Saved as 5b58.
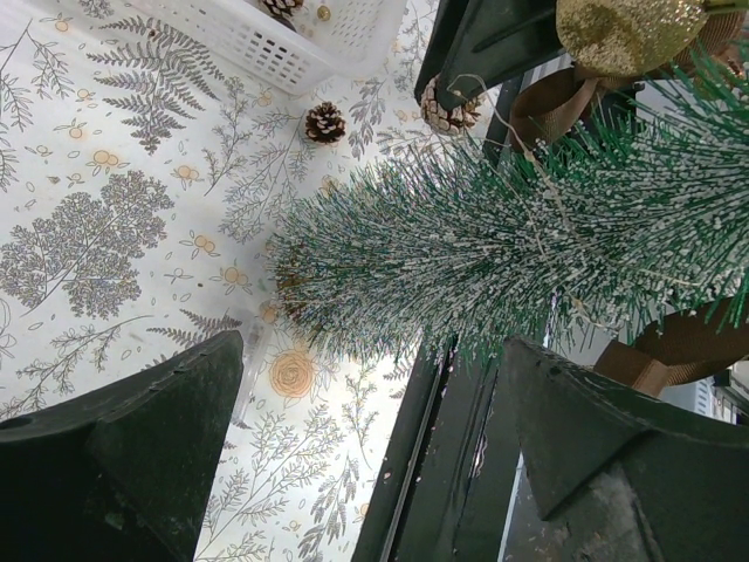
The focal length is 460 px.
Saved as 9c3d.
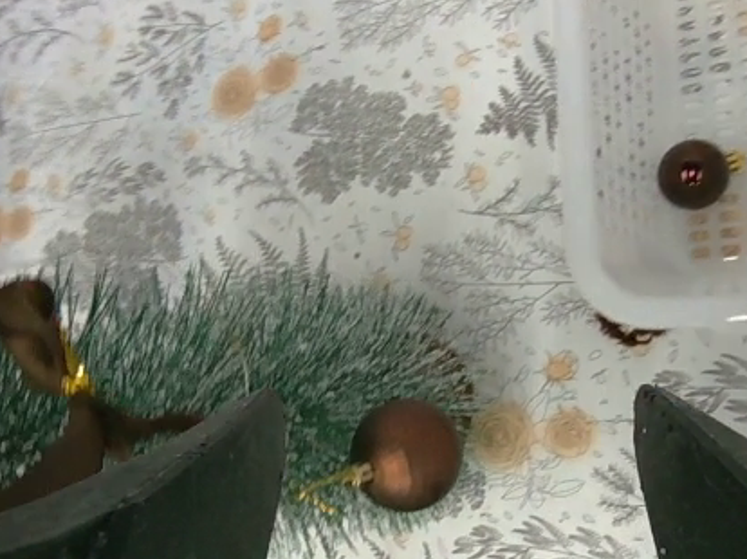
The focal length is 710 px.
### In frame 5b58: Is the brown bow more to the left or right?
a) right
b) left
a

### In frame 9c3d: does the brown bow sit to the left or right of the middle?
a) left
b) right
a

